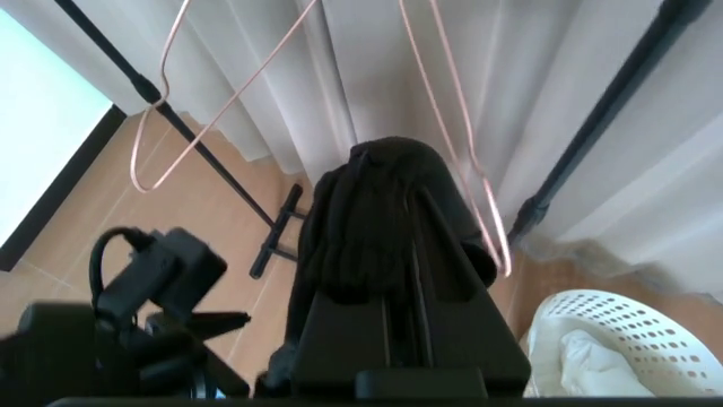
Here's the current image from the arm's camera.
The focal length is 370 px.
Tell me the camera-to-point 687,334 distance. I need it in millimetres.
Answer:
855 mm
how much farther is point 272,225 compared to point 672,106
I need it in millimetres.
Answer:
847 mm
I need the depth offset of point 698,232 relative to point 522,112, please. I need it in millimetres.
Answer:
109 mm
